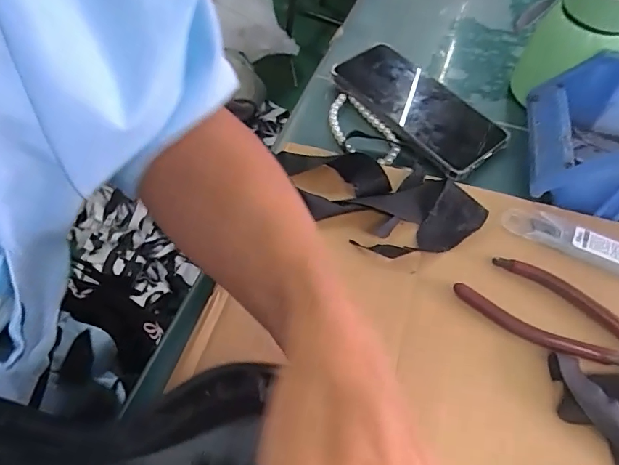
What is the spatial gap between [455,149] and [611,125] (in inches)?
6.28

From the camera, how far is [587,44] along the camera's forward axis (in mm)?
367

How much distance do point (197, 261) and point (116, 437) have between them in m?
0.09

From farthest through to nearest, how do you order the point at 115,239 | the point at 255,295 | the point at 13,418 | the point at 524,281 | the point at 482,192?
the point at 115,239, the point at 482,192, the point at 524,281, the point at 13,418, the point at 255,295

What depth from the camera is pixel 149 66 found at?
19.3 centimetres

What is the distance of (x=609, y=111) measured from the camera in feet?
1.26

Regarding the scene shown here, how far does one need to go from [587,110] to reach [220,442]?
1.339ft

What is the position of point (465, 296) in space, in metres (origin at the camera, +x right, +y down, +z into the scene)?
(0.106, 0.043, 0.290)

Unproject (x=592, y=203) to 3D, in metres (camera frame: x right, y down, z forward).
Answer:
(0.219, -0.022, 0.329)

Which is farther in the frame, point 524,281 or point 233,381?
point 524,281

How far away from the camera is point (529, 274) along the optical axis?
29.9 cm

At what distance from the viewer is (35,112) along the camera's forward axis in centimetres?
17.1

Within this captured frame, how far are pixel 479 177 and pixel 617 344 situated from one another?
158 mm

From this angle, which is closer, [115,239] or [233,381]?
[233,381]

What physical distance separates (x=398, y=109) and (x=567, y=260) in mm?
186

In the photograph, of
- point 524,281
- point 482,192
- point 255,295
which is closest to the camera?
point 255,295

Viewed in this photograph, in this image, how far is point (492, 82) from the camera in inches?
17.49

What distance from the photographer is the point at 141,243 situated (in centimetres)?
115.1

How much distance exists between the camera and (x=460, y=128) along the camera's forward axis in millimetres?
388

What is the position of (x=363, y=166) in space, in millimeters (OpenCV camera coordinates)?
(42, -50, 331)

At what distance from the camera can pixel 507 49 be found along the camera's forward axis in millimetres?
485

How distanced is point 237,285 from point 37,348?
0.621ft

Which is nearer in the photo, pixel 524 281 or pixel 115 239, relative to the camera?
pixel 524 281
